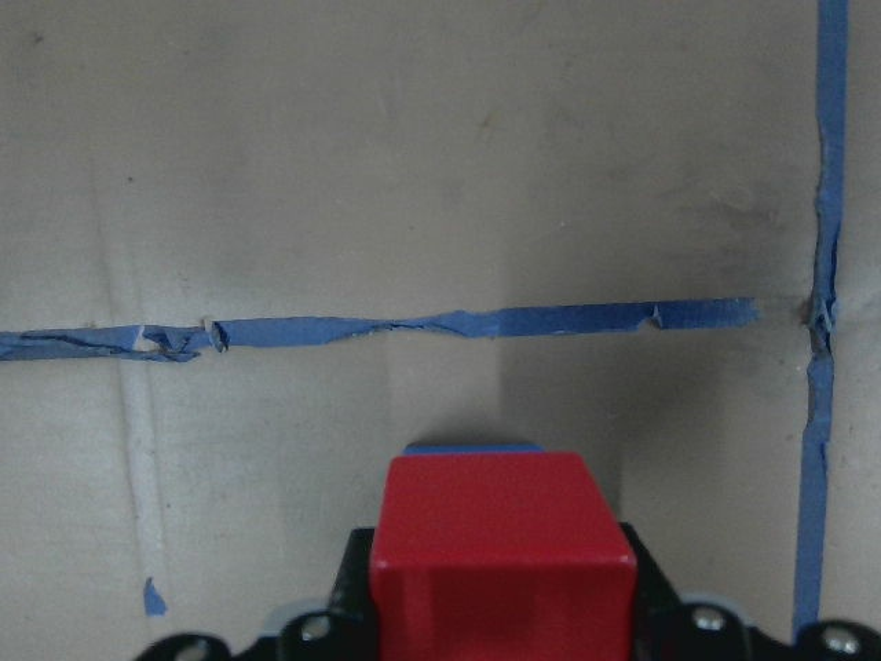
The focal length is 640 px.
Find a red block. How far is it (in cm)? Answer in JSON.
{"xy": [503, 558], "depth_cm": 12.1}
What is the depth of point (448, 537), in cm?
12.7
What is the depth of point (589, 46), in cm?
20.4
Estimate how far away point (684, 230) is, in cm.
21.4
